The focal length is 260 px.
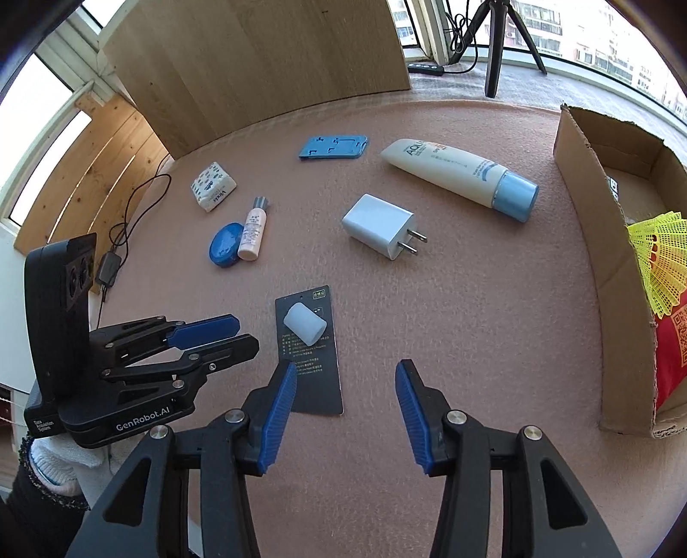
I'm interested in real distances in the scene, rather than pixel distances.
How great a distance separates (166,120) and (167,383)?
58.6cm

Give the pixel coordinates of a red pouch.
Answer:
(672, 356)

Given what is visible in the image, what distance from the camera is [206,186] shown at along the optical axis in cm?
29.4

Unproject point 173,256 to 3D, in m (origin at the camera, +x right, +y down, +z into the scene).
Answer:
(-0.242, -0.058, 0.314)

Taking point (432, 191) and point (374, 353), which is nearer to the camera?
point (374, 353)

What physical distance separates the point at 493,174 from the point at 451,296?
0.101 meters

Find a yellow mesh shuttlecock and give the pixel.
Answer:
(659, 262)

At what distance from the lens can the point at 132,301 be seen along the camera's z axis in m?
0.327

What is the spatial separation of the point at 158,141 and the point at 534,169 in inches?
31.66

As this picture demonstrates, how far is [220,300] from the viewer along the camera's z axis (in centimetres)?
24.7

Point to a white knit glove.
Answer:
(60,468)

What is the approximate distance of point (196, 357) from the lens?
140 mm

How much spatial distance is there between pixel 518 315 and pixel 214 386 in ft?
0.841

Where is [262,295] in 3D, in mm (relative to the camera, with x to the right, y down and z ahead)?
(-73, -2, 229)

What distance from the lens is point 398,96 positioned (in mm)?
284

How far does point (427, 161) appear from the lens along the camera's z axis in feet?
0.630

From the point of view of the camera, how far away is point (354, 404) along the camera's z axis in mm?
170

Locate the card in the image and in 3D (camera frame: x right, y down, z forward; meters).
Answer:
(308, 348), at (-0.027, 0.038, 0.196)

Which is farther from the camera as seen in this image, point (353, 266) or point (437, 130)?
point (437, 130)

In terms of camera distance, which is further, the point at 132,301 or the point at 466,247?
the point at 132,301

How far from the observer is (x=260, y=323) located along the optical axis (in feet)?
0.721
